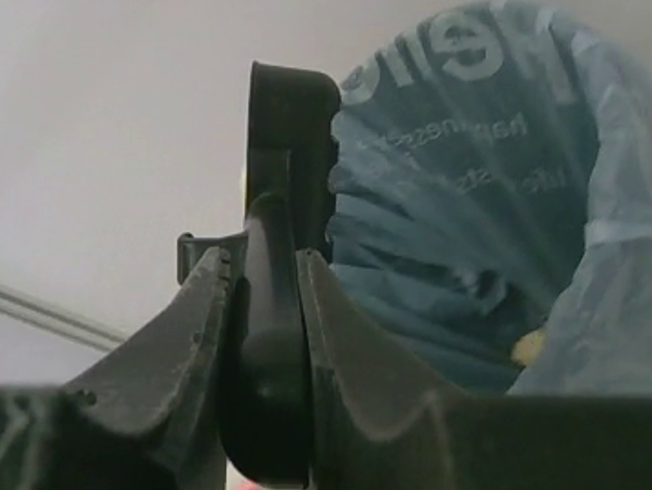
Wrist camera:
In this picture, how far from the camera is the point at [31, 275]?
92.8 centimeters

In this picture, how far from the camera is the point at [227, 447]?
9.9 centimeters

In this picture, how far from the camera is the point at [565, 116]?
33.2 centimeters

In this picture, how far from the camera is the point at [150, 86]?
62.1 centimeters

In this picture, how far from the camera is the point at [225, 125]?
65.9 centimeters

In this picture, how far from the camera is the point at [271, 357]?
10.1 centimeters

